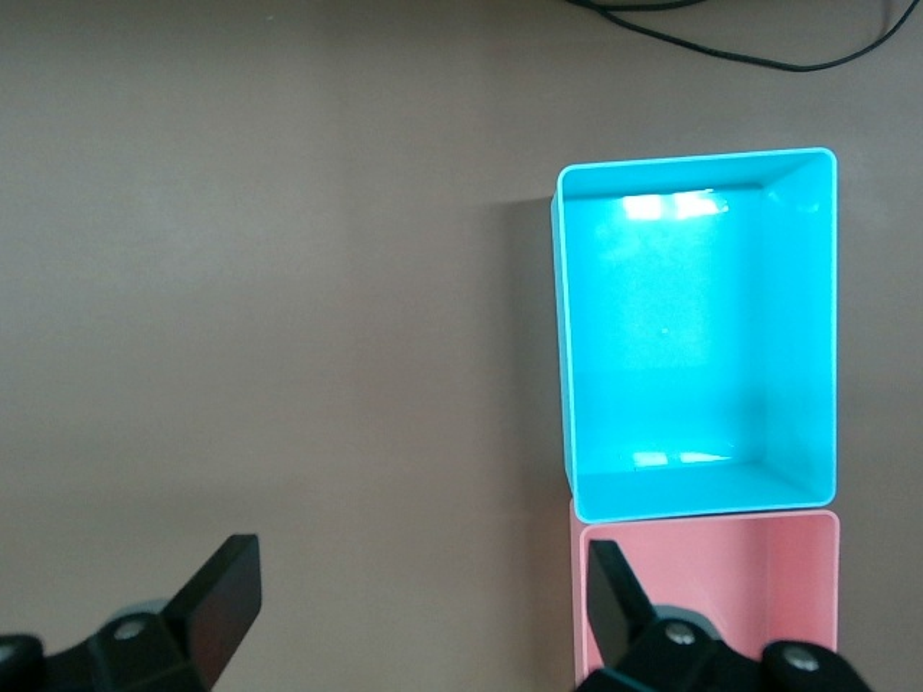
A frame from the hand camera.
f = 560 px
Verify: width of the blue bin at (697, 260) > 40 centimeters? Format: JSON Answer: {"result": false}
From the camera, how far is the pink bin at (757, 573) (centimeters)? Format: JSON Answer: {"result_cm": 62.1}
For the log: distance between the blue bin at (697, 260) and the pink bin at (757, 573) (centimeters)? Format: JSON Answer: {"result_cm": 35.7}
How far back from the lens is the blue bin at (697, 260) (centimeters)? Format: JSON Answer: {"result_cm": 58.8}
